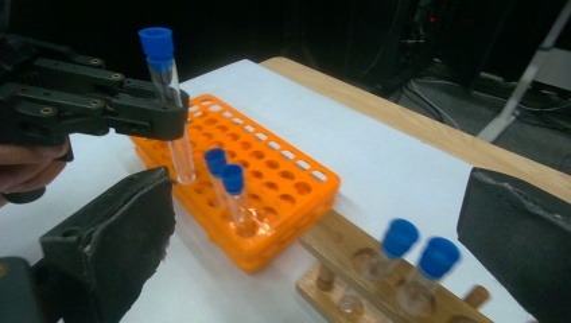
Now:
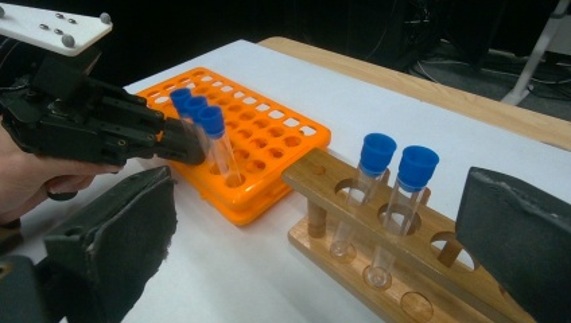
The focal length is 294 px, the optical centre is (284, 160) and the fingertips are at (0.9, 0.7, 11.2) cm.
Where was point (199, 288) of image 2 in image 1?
out of view
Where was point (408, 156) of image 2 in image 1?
[430, 248]
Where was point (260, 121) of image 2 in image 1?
[271, 162]
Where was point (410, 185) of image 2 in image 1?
[429, 274]
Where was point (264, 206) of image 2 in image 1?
[273, 253]
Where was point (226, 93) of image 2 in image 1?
[236, 126]
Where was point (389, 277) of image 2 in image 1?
out of view
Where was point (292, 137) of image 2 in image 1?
[303, 183]
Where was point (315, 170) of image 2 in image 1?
[332, 236]
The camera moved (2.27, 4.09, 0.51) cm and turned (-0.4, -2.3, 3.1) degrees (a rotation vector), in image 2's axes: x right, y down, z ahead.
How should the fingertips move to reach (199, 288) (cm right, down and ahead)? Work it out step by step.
In image 1: out of view, so can't triangulate
Depth ≈ 22.6 cm
Right of the camera = (x - centre x) * depth / focal length = (199 - 284) * 22.6 / 294 = -6.5 cm
Down from the camera = (y - centre y) * depth / focal length = (288 - 160) * 22.6 / 294 = 9.8 cm
From the fingertips = (right, down, depth) - fingertips = (-6.5, 9.8, 22.6) - (0.9, 0.7, 11.2) = (-7.4, 9.1, 11.4) cm
Between the fingers? no
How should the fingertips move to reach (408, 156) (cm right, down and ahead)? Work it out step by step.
In image 1: (430, 248)
Lens distortion: small
With the camera's turn undone = (430, 248) rotated by (0.4, 2.3, -3.1) degrees = (449, 239)
Shift in y = 239 - 156 = 83 px
Pixels from centre = 239 - 160 = 79 px
Depth = (focal length * move down - pixels from centre * move ahead) / shift = (294 * 4.09 - 79 * 0.51) / 83 = (1202.46 - 40.29) / 83 = 1162.17 / 83 = 14.0 cm
Right of the camera = (x - centre x) * depth / focal length = (408 - 284) * 14.0 / 294 = 5.9 cm
Down from the camera = (y - centre y) * depth / focal length = (156 - 160) * 14.0 / 294 = -0.2 cm
From the fingertips = (right, down, depth) - fingertips = (5.9, -0.2, 14.0) - (0.9, 0.7, 11.2) = (5.0, -0.9, 2.8) cm
Between the fingers? no
